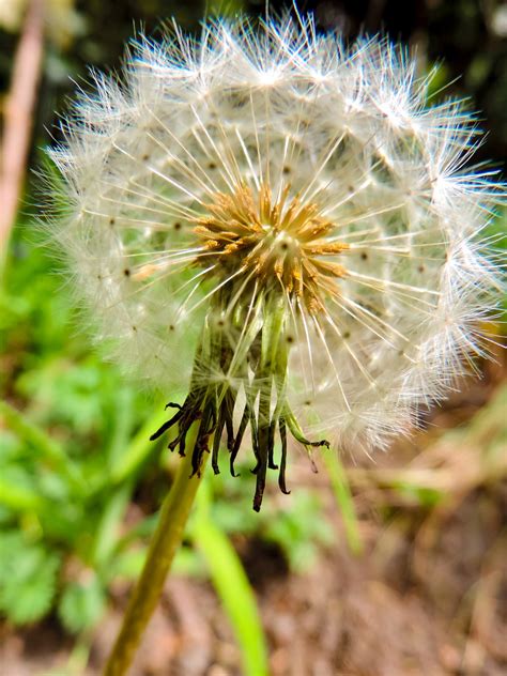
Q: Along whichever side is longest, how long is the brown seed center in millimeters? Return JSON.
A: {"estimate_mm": 15}
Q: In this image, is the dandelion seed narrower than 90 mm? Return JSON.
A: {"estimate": true}
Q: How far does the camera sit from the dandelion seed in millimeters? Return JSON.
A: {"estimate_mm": 89}
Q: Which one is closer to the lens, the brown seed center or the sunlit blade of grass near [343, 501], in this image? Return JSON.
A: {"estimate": "brown seed center"}
